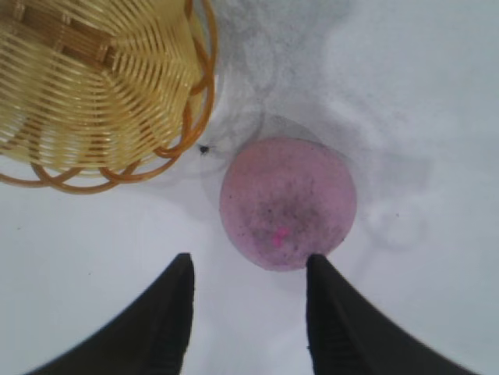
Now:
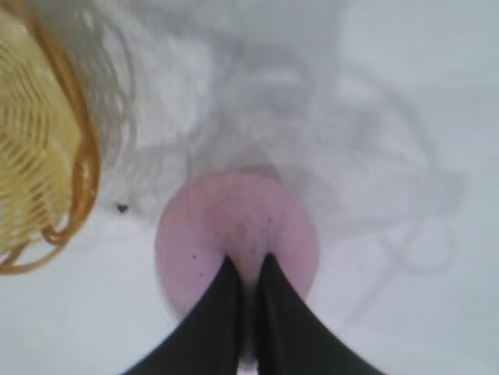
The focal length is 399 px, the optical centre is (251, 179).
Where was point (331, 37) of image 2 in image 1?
[389, 10]
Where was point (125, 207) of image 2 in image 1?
[207, 148]
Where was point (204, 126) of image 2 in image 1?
[279, 81]
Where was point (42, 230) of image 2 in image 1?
[153, 150]
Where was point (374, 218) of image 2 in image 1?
[413, 167]
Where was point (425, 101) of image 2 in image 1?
[461, 66]
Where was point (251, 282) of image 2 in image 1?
on the gripper
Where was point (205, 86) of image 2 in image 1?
[283, 46]
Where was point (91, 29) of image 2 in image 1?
out of view
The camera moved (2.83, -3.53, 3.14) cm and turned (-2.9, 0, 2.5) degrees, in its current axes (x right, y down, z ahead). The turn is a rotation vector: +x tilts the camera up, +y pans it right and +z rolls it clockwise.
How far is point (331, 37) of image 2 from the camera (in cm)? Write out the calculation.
Same point in image 1: (389, 10)
Lens distortion: small
Without the rotation = (389, 10) rotated by (2.9, 0, -2.5) degrees = (384, -20)
Shift in y = -20 − 37 = -57 px
Pixels from centre = -20 − 179 = -199 px
Depth = (focal length × move down − pixels from centre × move ahead) / shift = (399 × (-3.53) − (-199) × 3.14) / (-57) = (-1408.47 − (-624.86)) / (-57) = -783.61 / (-57) = 13.7 cm
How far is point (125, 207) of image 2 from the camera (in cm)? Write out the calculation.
Same point in image 1: (207, 148)
Lens distortion: small
Without the rotation = (207, 148) rotated by (2.9, 0, -2.5) degrees = (205, 130)
Shift in x = 205 − 125 = 80 px
Pixels from centre = 205 − 251 = -46 px
Depth = (focal length × move right − pixels from centre × move ahead) / shift = (399 × 2.83 − (-46) × 3.14) / 80 = (1129.17 − (-144.44)) / 80 = 1273.61 / 80 = 15.9 cm
